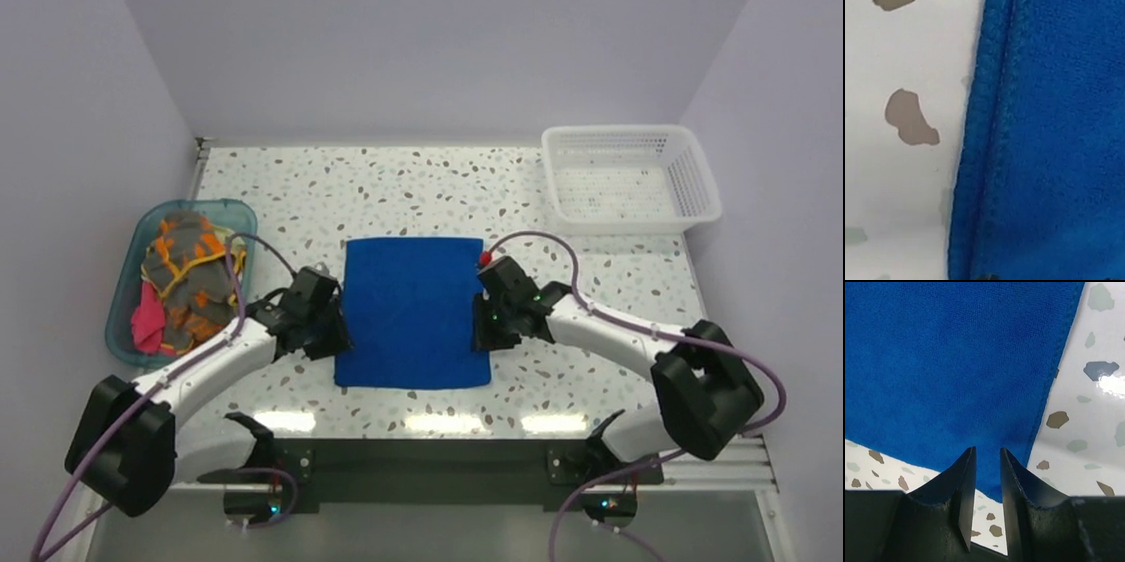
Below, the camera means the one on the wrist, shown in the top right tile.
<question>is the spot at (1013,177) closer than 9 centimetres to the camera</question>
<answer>Nope</answer>
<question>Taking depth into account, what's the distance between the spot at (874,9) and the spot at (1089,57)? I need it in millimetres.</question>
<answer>Roughly 63 millimetres</answer>
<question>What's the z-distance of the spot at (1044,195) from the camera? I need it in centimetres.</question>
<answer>Roughly 17.4 centimetres</answer>
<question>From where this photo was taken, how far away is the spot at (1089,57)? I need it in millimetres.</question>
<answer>Roughly 161 millimetres</answer>
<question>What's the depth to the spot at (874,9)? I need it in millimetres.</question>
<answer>Roughly 150 millimetres</answer>
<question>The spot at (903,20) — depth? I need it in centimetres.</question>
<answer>Roughly 15.2 centimetres</answer>
